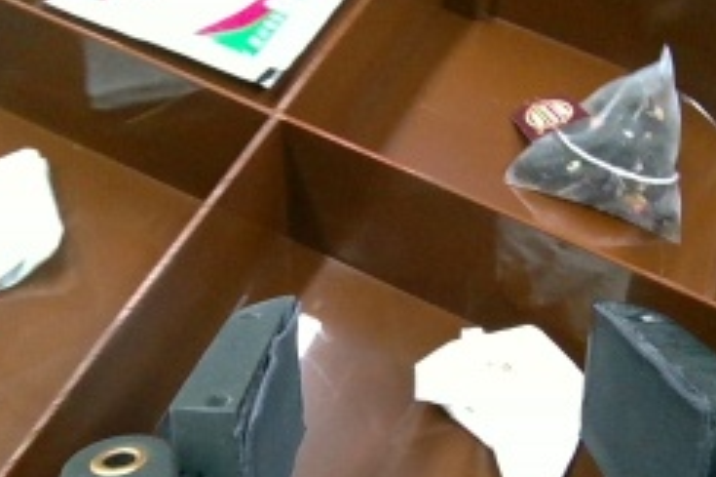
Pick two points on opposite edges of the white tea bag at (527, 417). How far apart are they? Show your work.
Real size ≈ 3.9 cm
Endpoints: (456, 339), (568, 462)
Apparent size = √((568 − 456)² + (462 − 339)²) = 166 px
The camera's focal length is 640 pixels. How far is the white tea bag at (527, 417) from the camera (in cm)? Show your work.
Distance from the camera = focal length × real size / apparent size = 640 × 3.9 / 166 = 15.0 cm
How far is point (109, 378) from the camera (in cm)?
12.0
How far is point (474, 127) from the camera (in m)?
0.210
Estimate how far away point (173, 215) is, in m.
0.183
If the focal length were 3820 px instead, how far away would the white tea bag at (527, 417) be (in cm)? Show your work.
Distance from the camera = focal length × real size / apparent size = 3820 × 3.9 / 166 = 89.7 cm
